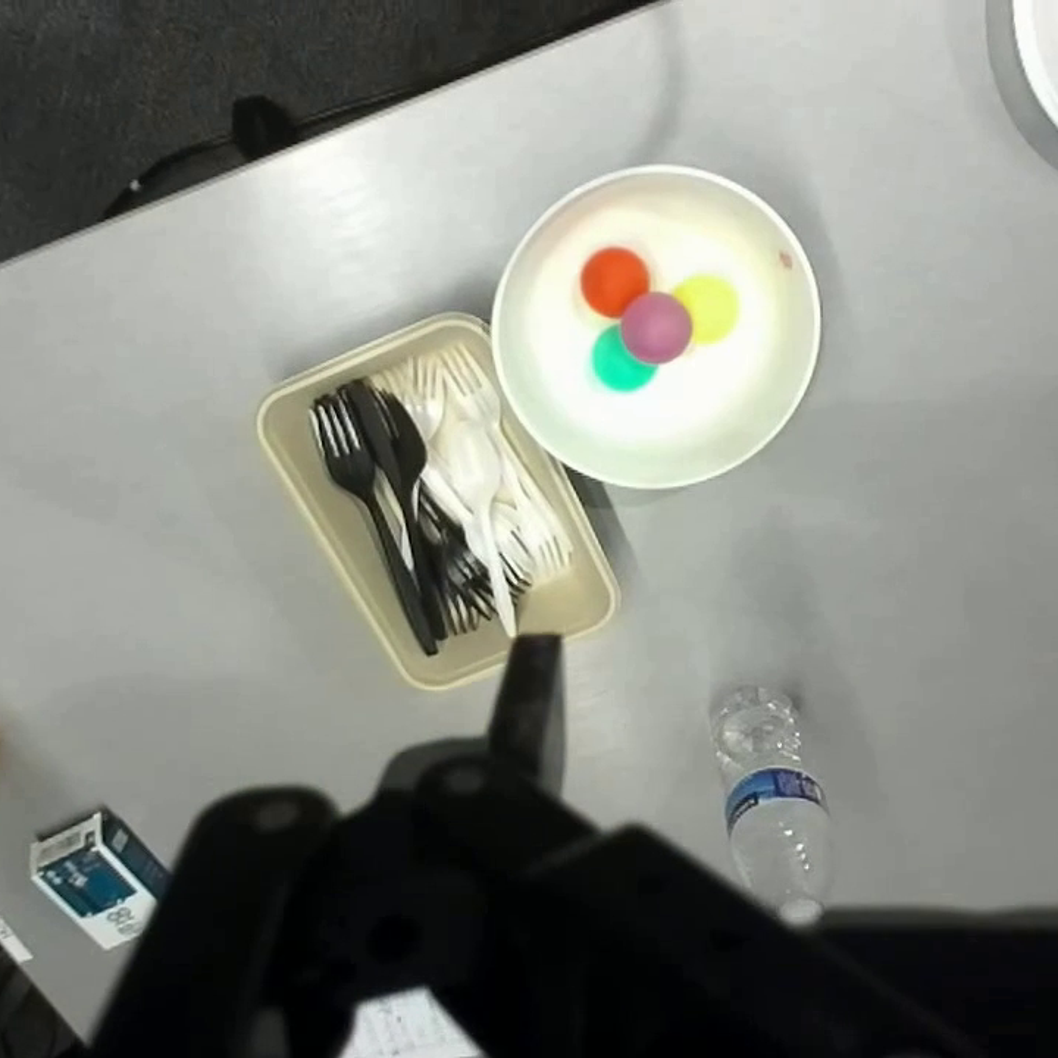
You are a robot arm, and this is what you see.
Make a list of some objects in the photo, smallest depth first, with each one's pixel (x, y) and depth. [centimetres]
- colored ball: [656, 328]; 60.1 cm
- colored ball: [612, 278]; 61.2 cm
- colored ball: [711, 304]; 62.4 cm
- colored ball: [614, 366]; 63.3 cm
- white bowl: [704, 413]; 64.6 cm
- black plastic fork: [348, 462]; 64.8 cm
- clear plastic water bottle: [778, 820]; 65.6 cm
- beige plastic tray: [585, 598]; 70.6 cm
- small blue white box: [94, 869]; 77.2 cm

